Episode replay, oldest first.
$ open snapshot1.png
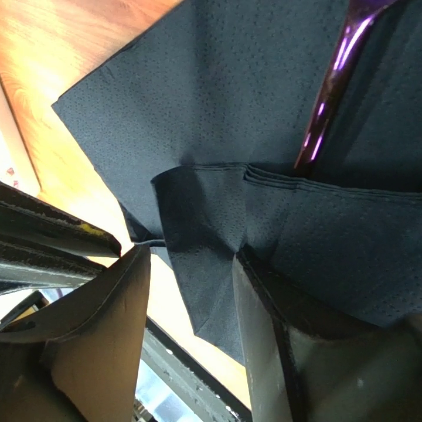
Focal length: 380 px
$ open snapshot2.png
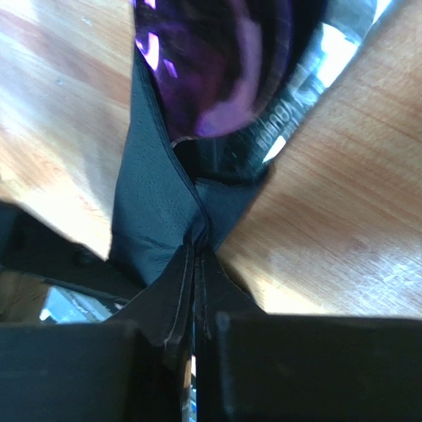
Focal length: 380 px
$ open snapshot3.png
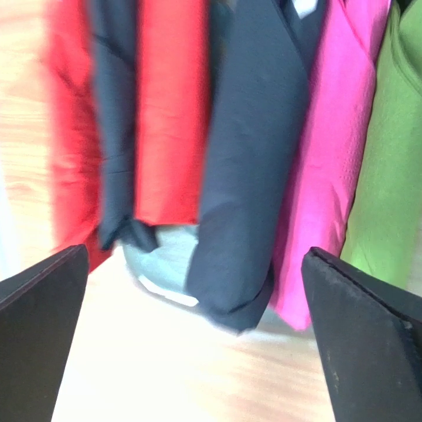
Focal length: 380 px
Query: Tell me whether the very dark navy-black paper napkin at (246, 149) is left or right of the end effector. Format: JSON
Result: {"answer": "right"}
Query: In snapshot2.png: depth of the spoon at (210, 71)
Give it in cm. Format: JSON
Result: {"answer_cm": 9.3}
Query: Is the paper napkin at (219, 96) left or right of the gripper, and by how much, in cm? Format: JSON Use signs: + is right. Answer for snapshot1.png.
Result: {"right_cm": 0.8}
